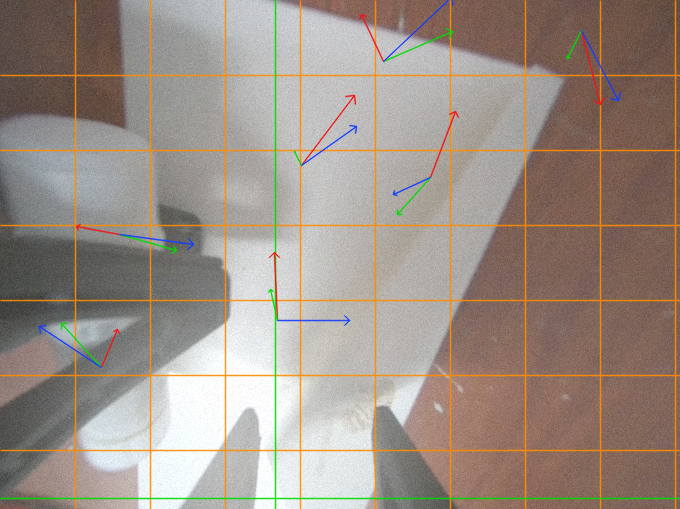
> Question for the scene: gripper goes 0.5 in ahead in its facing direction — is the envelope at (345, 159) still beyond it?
yes
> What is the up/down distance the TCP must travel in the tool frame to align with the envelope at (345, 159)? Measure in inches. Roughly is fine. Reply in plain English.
Viewed through the wrist-mounted camera, the envelope at (345, 159) is displaced vertically from the gripper's boresight by 3 in up.
